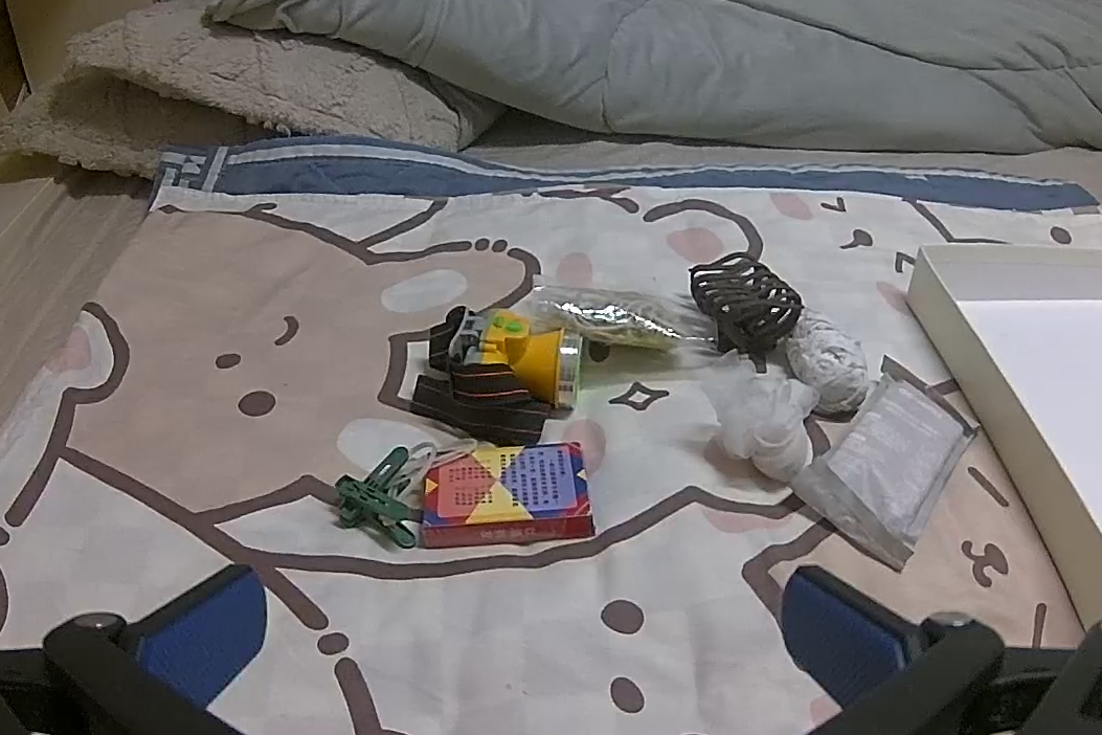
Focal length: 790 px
<question>Suppose a camera move to centre the grey foil pouch is too small. Which side of centre will the grey foil pouch still be on, left or right?</question>
<answer>right</answer>
<question>If the picture were mirrored horizontally, on which side of the green clip would the grey foil pouch show up, right or left?</question>
<answer>left</answer>
<question>With y growing downward, would a filter keeping objects whose y is smaller than the y of the green clip keep the yellow headlamp?</question>
<answer>yes</answer>
<question>If only the right half of the picture were kept, would the green clip be cropped out?</question>
<answer>yes</answer>
<question>For a narrow frame that holds only half the photo, left or right, which half should go in so the crumpled white wad is excluded?</question>
<answer>left</answer>
<question>Would the test x > width / 2 evaluate to true for the crumpled white wad?</question>
<answer>yes</answer>
